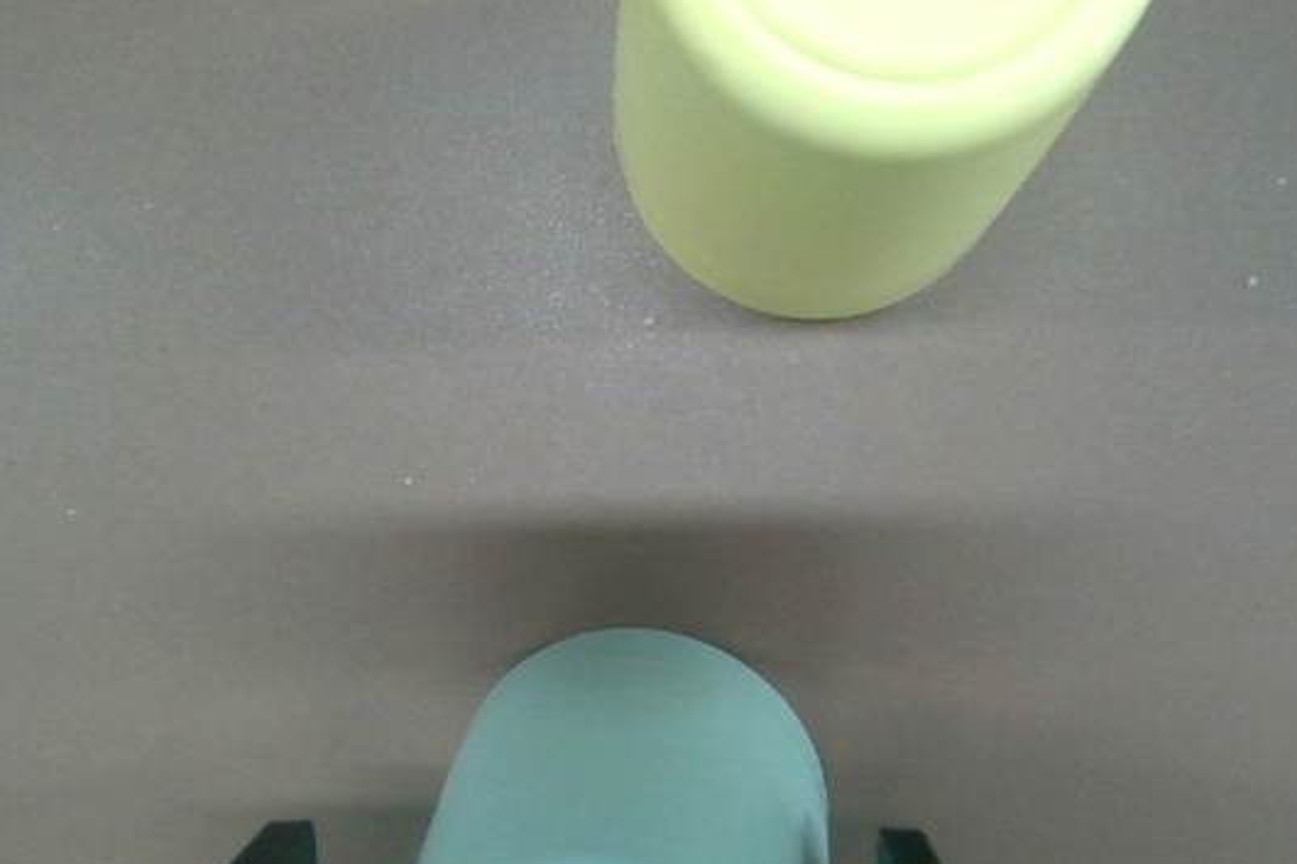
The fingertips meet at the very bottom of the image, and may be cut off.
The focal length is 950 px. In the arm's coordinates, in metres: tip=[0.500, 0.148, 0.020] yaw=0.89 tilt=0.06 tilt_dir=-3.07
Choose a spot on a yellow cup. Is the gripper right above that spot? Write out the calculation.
Yellow cup: at (845, 86)
Where the gripper would land: (607, 852)
Error right in the image: about 0.032 m
Error up in the image: about 0.107 m
Image right, in the arm's axes = (cos(yaw), sin(yaw)) = (cos(0.89), sin(0.89)) = (0.629, 0.777)
Image up, in the arm's axes = (-sin(yaw), cos(yaw)) = (-0.777, 0.629)
Move = error right * image right + error up * image up = 0.032 * (0.629, 0.777) + 0.107 * (-0.777, 0.629) = (-0.063, 0.092) m
New position = tip + move = (0.500, 0.148) + (-0.063, 0.092) = (0.437, 0.240) m
Distance to move = sqrt((-0.063)^2 + 0.092^2) = 0.112 m
Lined up (within 0.02 m)? 0.112 >= 0.02, so no
